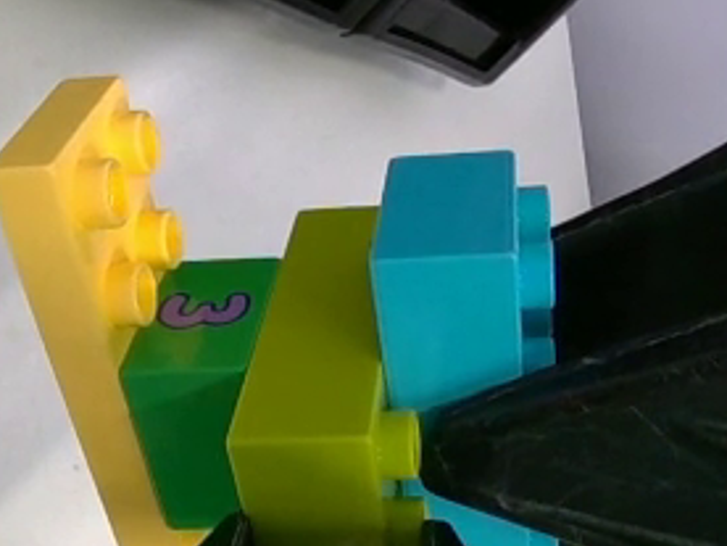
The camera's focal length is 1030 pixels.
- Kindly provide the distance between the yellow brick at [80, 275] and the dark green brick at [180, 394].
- 0.8 inches
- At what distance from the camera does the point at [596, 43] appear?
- 26.6 inches
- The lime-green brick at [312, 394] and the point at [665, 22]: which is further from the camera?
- the point at [665, 22]
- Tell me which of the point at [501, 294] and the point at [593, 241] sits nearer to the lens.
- the point at [501, 294]
